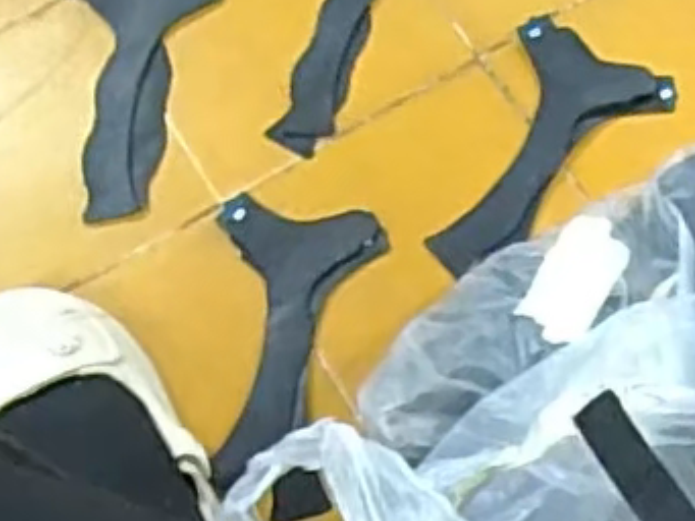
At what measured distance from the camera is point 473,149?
790mm

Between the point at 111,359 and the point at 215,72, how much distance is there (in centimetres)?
22.0

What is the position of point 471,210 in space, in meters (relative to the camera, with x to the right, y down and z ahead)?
(0.080, -0.032, 0.778)

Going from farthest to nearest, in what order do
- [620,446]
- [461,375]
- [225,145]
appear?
[225,145] → [461,375] → [620,446]

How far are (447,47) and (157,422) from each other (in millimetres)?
316

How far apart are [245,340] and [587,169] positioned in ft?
0.801

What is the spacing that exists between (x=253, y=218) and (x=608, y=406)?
304 millimetres

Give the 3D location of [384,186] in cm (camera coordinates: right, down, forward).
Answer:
(2.4, -4.8, 78.5)

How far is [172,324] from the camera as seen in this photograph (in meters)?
0.752

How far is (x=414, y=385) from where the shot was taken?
0.643 meters

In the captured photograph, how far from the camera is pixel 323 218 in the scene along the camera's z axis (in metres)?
0.780

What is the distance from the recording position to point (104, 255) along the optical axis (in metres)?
0.775

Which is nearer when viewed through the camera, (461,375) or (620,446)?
(620,446)

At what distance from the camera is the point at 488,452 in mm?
581

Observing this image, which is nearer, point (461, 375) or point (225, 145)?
point (461, 375)

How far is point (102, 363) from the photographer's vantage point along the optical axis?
69.5 cm

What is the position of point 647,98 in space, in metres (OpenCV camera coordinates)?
(0.199, -0.108, 0.796)

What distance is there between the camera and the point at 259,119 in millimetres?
804

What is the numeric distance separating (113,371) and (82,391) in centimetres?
2.1

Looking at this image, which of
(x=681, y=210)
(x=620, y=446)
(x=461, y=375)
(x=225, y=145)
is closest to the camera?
(x=620, y=446)

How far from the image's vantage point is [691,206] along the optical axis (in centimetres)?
72.8

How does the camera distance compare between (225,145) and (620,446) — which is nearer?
(620,446)

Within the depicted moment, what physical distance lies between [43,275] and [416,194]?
9.27 inches
